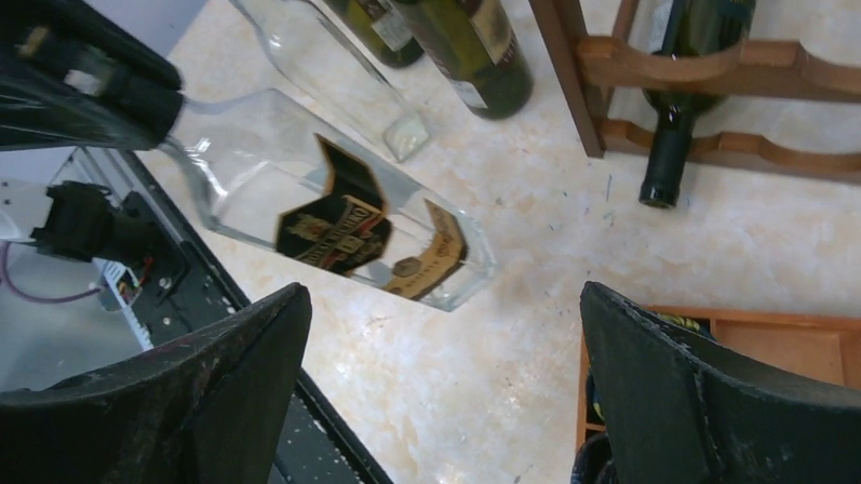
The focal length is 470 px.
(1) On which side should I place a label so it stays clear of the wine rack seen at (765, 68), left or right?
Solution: Left
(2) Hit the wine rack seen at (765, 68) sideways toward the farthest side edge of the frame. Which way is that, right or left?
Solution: Left
